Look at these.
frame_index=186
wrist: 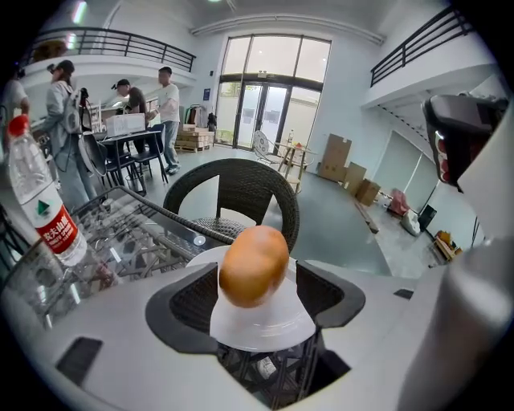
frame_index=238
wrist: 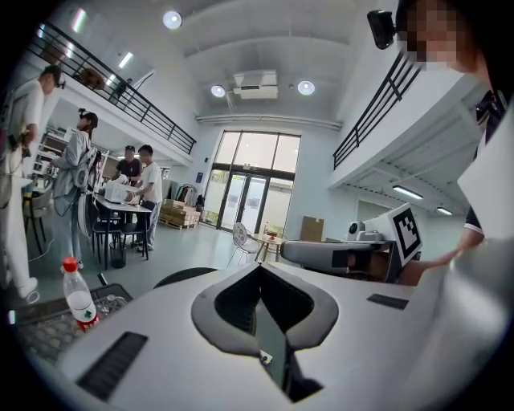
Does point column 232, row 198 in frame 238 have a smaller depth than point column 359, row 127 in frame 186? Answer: no
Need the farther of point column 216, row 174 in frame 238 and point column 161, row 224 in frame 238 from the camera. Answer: point column 216, row 174 in frame 238
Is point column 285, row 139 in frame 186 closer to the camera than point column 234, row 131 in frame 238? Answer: yes
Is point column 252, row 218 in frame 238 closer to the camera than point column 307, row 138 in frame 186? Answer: no
